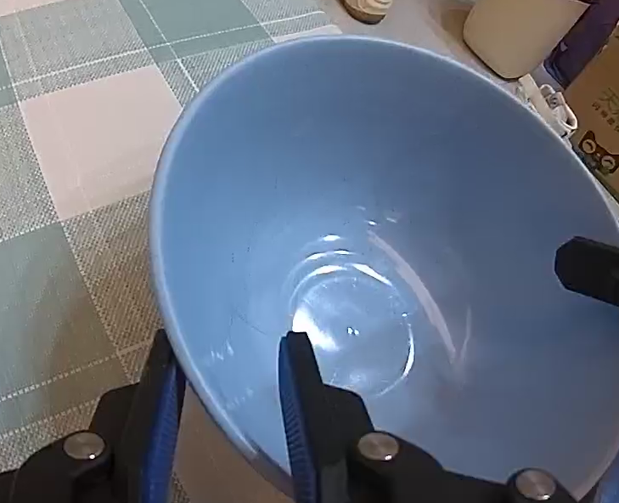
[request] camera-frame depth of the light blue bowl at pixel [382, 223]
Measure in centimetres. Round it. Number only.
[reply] 23
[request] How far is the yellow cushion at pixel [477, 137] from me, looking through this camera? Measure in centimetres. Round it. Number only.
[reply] not in view
